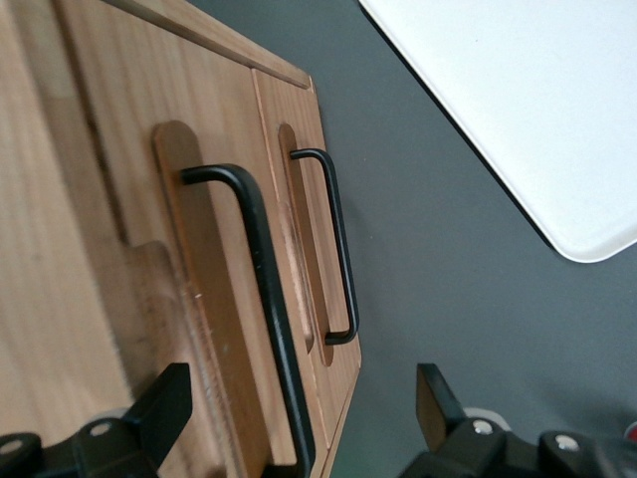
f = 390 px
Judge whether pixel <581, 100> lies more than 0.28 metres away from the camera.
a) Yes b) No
a) Yes

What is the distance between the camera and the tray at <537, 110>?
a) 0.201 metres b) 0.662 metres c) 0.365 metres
c) 0.365 metres

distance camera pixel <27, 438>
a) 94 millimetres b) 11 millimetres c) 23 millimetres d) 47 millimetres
a) 94 millimetres

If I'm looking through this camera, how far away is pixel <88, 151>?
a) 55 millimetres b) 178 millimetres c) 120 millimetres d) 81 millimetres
c) 120 millimetres

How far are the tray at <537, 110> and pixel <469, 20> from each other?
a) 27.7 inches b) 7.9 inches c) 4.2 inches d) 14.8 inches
c) 4.2 inches

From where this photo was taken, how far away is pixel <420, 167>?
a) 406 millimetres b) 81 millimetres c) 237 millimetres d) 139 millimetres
a) 406 millimetres

